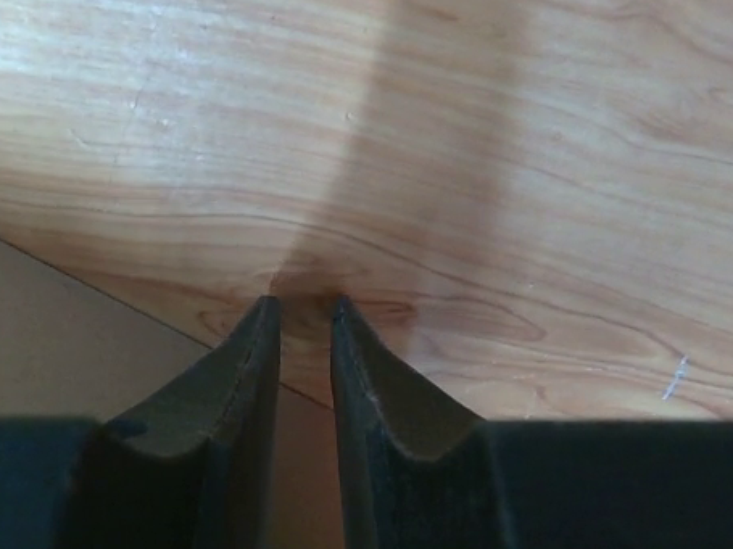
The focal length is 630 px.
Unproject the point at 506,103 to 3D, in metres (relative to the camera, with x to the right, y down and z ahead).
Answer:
(0.026, -0.032, 0.118)

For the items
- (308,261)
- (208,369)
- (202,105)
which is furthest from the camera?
(308,261)

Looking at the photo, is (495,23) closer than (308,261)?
Yes

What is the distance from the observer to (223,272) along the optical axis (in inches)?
5.82

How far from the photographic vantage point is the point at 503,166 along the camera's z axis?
0.414 feet

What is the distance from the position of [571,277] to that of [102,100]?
107 millimetres

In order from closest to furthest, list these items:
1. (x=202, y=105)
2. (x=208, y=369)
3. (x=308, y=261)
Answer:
(x=208, y=369), (x=202, y=105), (x=308, y=261)

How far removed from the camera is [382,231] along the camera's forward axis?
137 millimetres

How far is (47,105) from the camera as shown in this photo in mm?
125

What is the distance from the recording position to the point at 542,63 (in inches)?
4.47

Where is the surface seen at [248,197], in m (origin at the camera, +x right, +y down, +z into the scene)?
(-0.026, -0.017, 0.135)

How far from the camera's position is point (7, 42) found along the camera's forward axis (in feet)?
0.384

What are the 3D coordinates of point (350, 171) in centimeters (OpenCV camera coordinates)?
(-0.3, -2.1, 12.9)

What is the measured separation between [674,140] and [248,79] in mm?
81

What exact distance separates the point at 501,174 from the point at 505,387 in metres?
0.060

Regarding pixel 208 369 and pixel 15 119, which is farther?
pixel 15 119

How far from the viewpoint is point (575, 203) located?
13.0 cm

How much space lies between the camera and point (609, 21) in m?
0.108

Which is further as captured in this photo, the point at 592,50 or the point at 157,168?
the point at 157,168

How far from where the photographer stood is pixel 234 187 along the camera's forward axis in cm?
13.3

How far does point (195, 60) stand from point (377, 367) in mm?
68

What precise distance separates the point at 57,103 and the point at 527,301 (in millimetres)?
111
